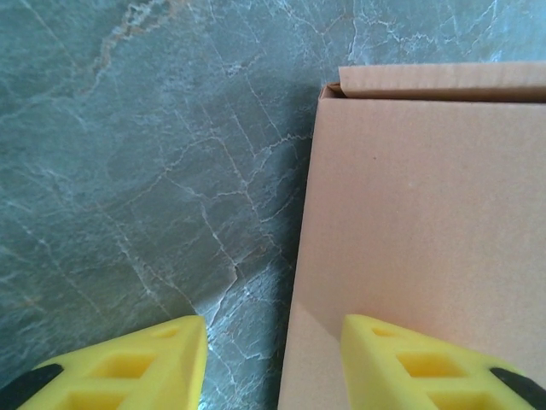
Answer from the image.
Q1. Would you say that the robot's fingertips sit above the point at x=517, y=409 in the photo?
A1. yes

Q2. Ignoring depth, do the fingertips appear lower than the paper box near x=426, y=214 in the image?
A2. yes

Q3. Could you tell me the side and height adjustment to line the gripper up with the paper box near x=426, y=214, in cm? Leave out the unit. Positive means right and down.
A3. (3.7, -3.5)

